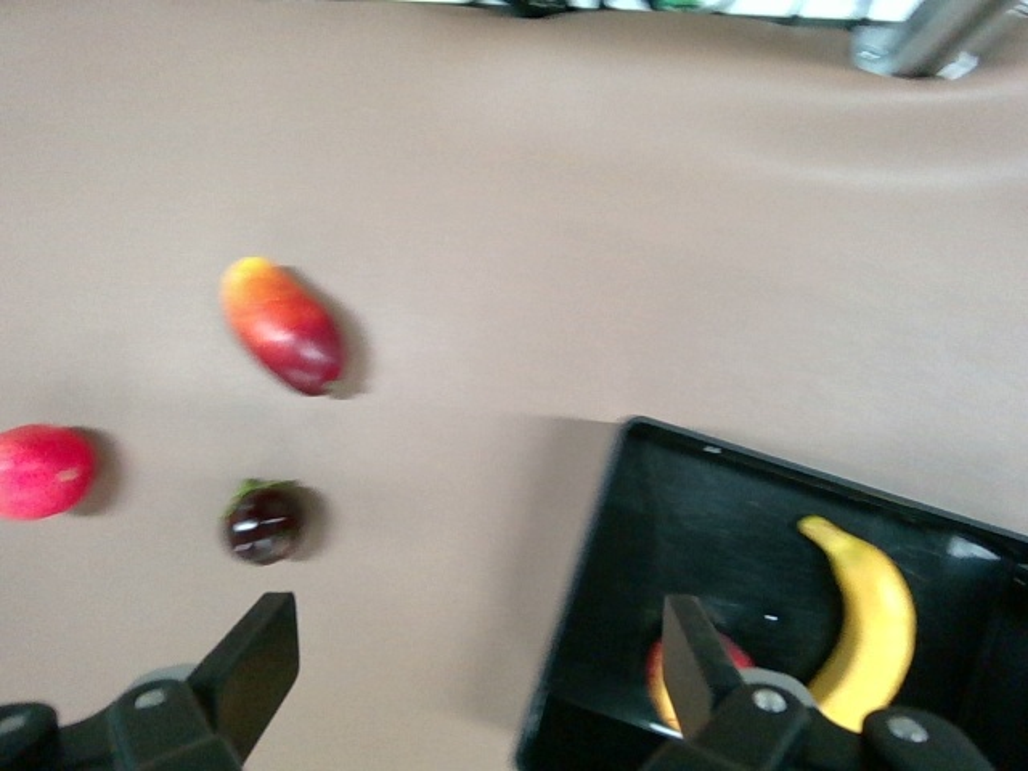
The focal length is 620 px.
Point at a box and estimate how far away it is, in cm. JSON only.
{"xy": [709, 537], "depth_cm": 47.2}
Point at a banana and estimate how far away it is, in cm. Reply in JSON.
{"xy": [868, 620], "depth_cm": 42.8}
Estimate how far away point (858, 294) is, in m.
0.461
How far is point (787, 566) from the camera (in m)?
0.467
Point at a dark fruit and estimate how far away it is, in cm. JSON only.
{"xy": [262, 524], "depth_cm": 46.0}
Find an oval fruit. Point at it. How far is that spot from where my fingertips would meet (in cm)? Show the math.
Where the fingertips would meet: at (480, 627), depth ~ 16.4 cm
Oval fruit: at (286, 325), depth ~ 45.3 cm
Ahead = object depth - fingertip depth = 45.3 - 16.4 = 28.9 cm
Right of the fingertips ~ -15.9 cm
Down from the fingertips ~ -11.1 cm
Total distance = sqrt(ahead**2 + right**2 + down**2) = sqrt(28.9**2 + (-15.9)**2 + (-11.1)**2) = 34.8 cm
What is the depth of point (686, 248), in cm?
47.5
